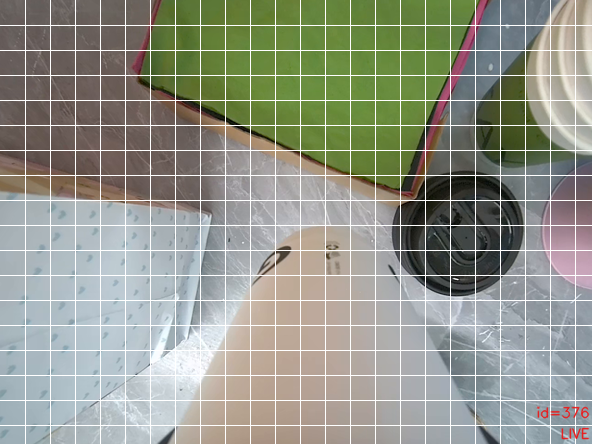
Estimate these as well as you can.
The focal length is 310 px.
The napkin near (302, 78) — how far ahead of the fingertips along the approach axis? ~19.5 centimeters
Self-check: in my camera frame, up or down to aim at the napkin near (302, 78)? Up
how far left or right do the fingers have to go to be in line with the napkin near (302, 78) 2.0 centimeters left
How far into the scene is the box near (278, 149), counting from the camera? ~22.5 centimeters
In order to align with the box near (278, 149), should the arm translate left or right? Left
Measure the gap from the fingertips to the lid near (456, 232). ~17.4 centimeters
